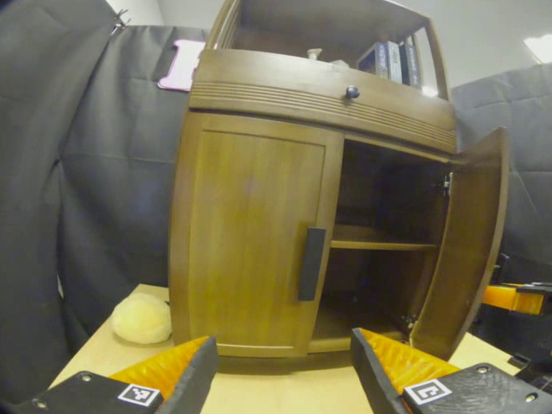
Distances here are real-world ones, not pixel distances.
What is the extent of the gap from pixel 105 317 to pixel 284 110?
116.0 centimetres

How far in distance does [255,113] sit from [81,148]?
2.742 ft

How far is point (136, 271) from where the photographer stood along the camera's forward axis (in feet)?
3.023

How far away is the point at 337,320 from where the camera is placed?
0.655m

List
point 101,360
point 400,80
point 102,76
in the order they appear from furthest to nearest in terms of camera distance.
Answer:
point 102,76
point 400,80
point 101,360

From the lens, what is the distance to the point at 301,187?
1.439 ft

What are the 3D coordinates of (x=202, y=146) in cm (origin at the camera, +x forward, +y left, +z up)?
(40.2, 12.3, 11.5)

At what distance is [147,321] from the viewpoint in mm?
556

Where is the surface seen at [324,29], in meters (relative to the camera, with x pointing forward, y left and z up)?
(0.684, -0.165, 0.714)

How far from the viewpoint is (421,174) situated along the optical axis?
0.597m

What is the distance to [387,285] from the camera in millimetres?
695

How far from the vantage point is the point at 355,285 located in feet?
2.885

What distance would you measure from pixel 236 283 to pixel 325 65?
1.655ft

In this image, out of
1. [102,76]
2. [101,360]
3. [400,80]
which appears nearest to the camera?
[101,360]

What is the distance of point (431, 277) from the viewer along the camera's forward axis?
495 mm

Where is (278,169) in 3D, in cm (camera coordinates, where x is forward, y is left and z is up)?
(42.9, -0.5, 7.2)

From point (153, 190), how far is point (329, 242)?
0.768m

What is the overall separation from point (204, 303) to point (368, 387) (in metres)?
0.403

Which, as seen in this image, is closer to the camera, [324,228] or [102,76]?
[324,228]

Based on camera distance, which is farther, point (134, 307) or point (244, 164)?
point (134, 307)

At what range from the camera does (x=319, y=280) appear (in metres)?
0.464

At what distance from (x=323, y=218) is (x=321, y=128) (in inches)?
7.22

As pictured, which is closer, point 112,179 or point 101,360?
point 101,360
